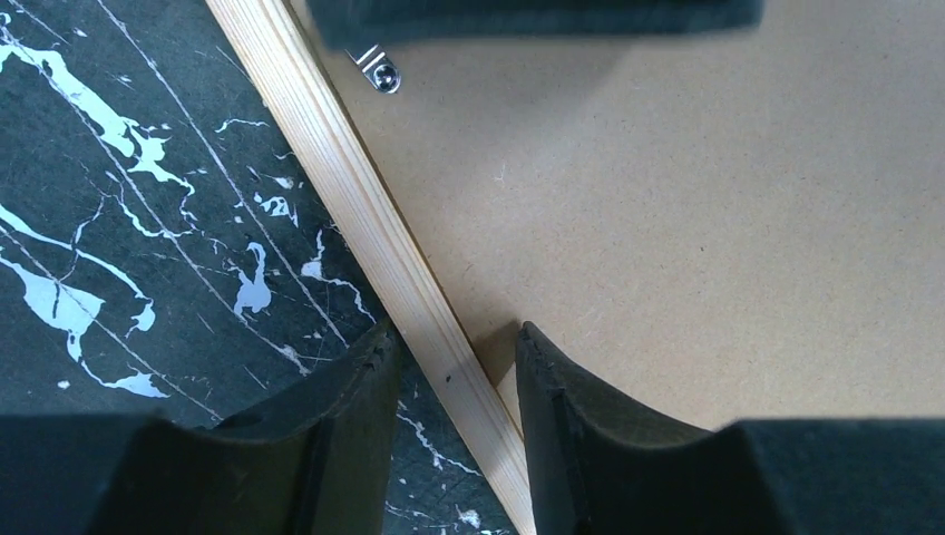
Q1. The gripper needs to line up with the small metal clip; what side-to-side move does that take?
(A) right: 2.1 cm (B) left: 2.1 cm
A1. B

